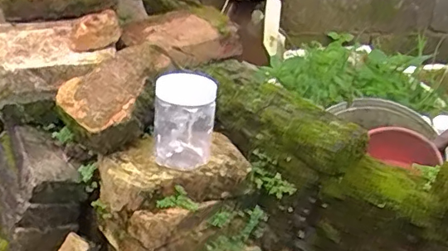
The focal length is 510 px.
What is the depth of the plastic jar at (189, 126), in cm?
76.0
